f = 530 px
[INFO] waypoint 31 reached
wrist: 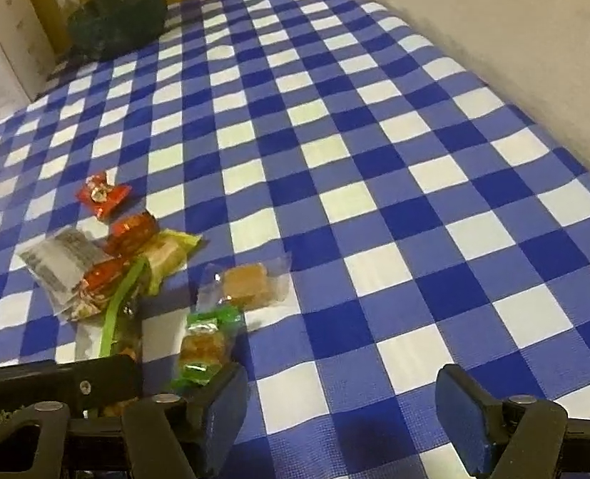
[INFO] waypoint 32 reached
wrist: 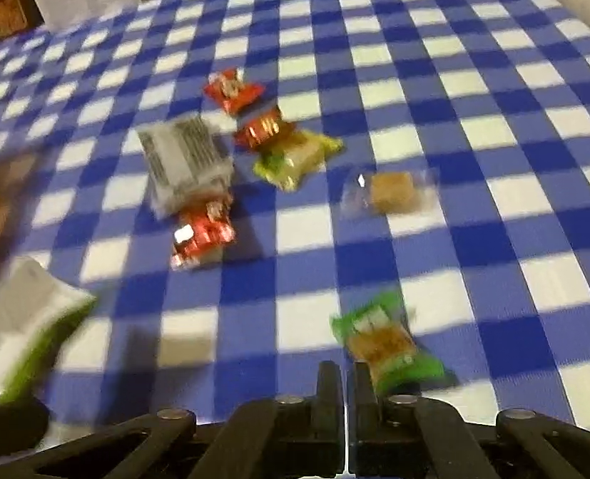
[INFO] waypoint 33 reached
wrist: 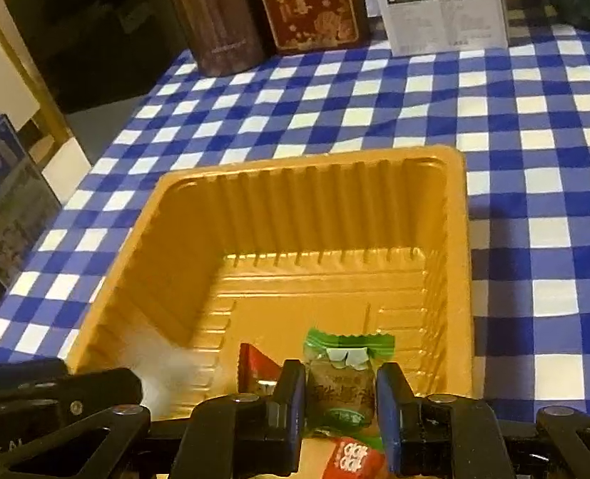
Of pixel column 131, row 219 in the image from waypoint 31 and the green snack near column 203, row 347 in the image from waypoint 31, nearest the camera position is the green snack near column 203, row 347 in the image from waypoint 31.
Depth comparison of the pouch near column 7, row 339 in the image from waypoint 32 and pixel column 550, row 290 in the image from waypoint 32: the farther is pixel column 550, row 290 in the image from waypoint 32.
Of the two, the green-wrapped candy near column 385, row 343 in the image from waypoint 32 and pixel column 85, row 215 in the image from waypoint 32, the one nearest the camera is the green-wrapped candy near column 385, row 343 in the image from waypoint 32.
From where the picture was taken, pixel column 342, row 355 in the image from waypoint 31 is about 227 millimeters away.
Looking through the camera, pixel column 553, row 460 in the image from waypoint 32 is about 68 millimeters away.
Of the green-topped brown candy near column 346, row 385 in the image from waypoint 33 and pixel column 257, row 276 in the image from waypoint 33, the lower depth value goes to the green-topped brown candy near column 346, row 385 in the image from waypoint 33.
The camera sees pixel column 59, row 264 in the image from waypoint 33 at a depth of 460 millimeters.
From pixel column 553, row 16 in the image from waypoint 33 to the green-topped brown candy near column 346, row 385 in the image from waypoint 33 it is 598 millimeters.
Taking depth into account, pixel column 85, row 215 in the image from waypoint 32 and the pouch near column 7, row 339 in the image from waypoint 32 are 147 millimeters apart.
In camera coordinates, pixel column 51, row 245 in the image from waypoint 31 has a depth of 306 millimeters.
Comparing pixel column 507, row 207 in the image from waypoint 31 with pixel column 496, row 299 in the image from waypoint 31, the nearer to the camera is pixel column 496, row 299 in the image from waypoint 31.
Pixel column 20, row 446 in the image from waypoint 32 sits 150 millimeters from the camera.
